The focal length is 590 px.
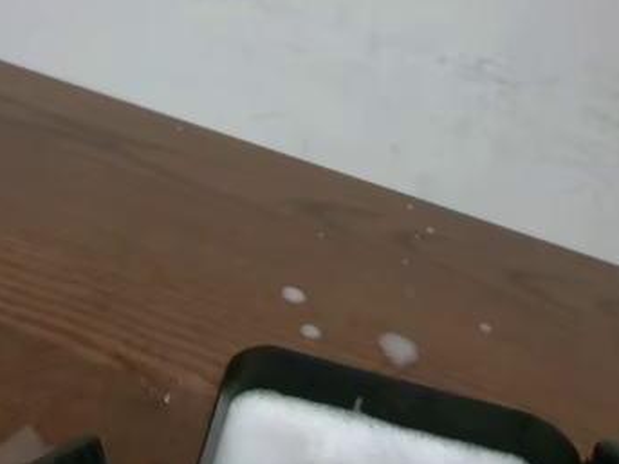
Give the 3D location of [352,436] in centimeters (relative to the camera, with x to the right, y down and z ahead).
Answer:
(2.3, 10.8, 30.3)

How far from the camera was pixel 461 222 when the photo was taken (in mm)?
592

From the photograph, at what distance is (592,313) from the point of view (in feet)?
1.667

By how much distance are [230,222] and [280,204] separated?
0.062 metres

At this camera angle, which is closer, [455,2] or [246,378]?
[246,378]

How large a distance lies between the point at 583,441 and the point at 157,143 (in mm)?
429

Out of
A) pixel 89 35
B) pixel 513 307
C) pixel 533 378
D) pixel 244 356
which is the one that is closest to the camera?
pixel 244 356

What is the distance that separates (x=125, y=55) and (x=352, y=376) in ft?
1.324

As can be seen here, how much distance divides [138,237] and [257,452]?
19.7 cm

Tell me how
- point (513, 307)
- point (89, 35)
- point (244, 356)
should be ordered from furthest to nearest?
point (89, 35) → point (513, 307) → point (244, 356)

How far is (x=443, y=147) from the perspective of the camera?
0.568 m

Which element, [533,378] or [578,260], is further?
[578,260]

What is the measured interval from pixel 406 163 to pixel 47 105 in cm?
33.9

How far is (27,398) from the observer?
0.934ft

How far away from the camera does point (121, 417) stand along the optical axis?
0.943 ft

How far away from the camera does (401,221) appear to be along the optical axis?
1.830 ft

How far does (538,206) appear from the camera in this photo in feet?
1.918

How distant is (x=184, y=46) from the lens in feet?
1.814

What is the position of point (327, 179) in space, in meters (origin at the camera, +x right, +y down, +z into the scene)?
(0.019, -0.051, 0.587)

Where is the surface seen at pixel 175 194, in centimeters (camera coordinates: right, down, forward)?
(-10.8, -3.0, 48.8)

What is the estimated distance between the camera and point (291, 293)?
0.412 metres

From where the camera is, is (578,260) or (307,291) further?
(578,260)

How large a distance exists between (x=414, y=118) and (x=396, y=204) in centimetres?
8.6
